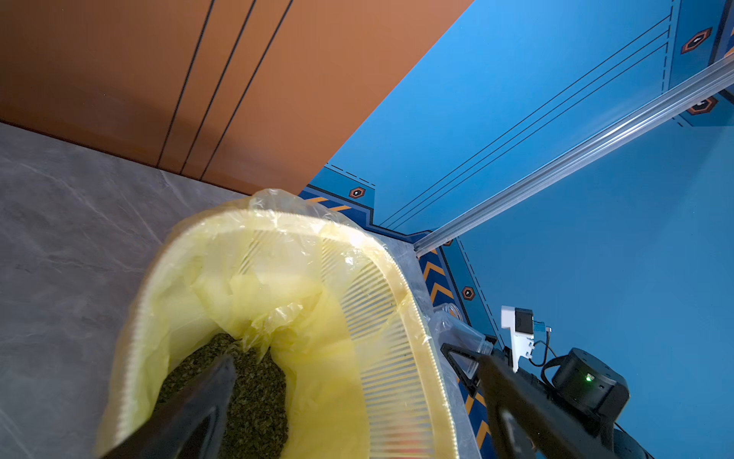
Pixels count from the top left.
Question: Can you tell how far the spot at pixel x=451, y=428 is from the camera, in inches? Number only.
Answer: 9.4

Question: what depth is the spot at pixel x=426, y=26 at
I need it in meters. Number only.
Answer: 0.385

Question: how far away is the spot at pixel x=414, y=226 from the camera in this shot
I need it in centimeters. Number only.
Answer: 90.8

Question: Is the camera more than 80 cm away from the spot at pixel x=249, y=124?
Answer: no

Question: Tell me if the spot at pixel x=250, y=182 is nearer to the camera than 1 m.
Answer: yes

